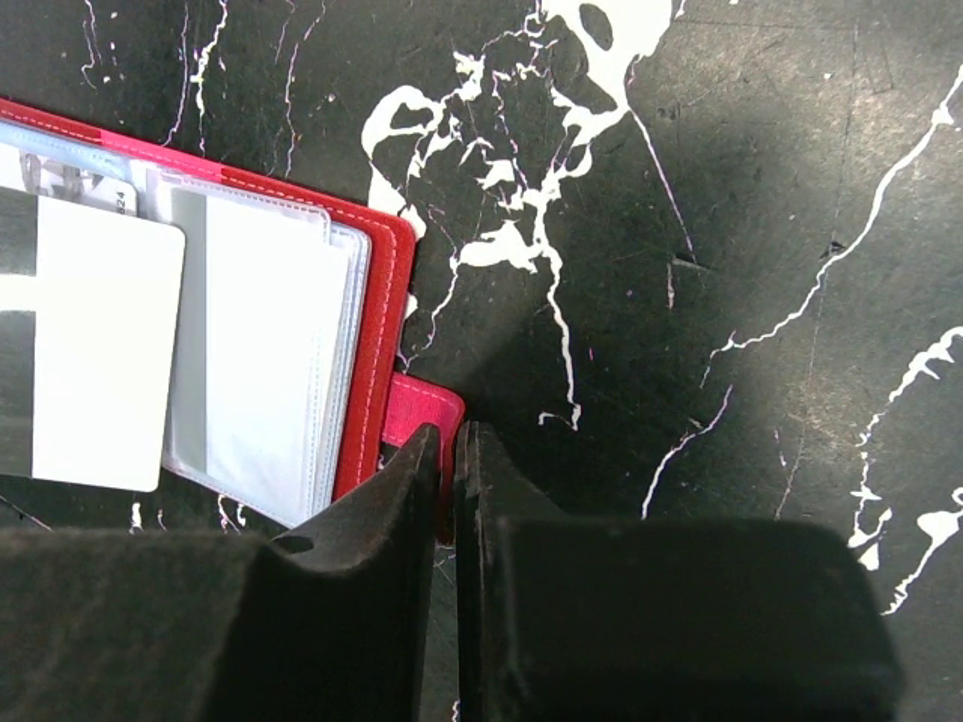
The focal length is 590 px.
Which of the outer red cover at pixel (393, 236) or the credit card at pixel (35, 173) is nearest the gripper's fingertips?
outer red cover
